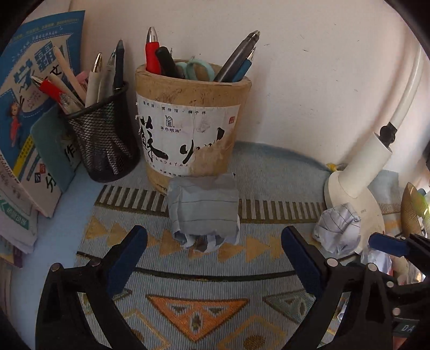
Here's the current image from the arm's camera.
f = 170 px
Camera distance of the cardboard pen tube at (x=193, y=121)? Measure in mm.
Somewhere near 106 millimetres.
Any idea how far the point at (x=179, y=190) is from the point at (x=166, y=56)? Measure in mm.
99 millimetres or so.
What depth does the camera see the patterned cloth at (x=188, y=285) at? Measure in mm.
That's 117 millimetres.
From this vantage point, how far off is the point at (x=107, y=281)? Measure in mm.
Approximately 52 millimetres.
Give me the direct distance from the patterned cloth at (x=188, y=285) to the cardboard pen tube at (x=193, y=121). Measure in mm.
Best guess: 129 millimetres.
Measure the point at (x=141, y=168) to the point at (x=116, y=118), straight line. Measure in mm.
I get 72 millimetres.
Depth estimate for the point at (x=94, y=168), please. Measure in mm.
The point at (x=94, y=168) sits about 163 millimetres away.
